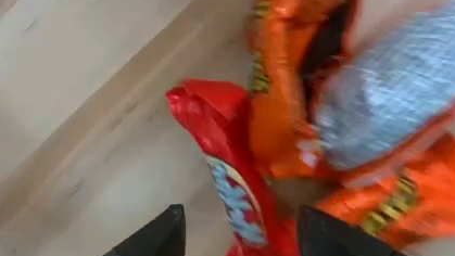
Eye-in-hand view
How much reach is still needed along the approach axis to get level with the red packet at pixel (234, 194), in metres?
0.014
